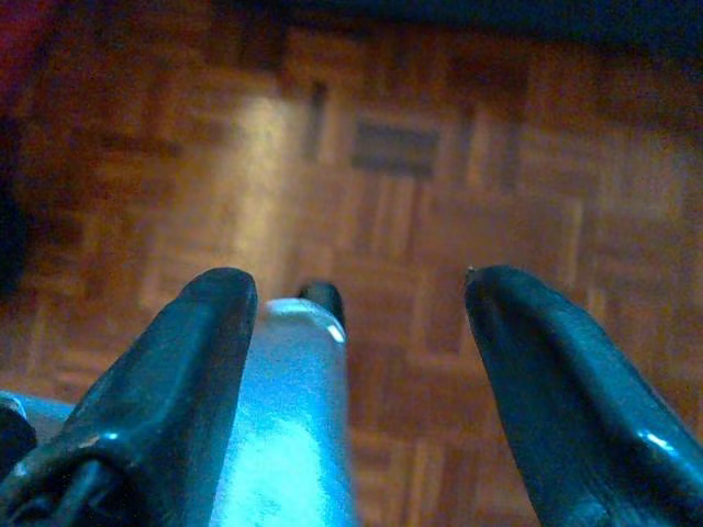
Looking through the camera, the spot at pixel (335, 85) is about 68 centimeters away.
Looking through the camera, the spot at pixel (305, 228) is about 66 centimeters away.
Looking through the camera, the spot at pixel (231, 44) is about 68 centimeters away.
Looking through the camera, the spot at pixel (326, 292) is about 63 centimeters away.
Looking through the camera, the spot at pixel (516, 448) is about 8 centimeters away.
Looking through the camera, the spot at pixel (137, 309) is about 66 centimeters away.
